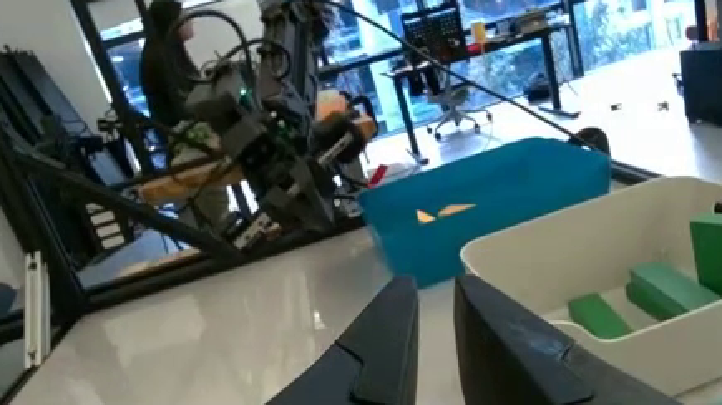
Going straight from the green blocks near x=664, y=286 to the spot at pixel x=550, y=97 covers 3.94m.
With the spot at pixel x=669, y=123 set to zero depth, the spot at pixel x=550, y=97 sits at 0.69m.
In camera coordinates, the spot at pixel x=502, y=55 has a depth of 3.94m.
The camera is separated from the green blocks near x=664, y=286 by 0.36m.
The distance from the camera to the spot at pixel x=301, y=321 is 0.54m.
The distance of the spot at pixel x=502, y=55 from the spot at pixel x=669, y=123 is about 1.26m.
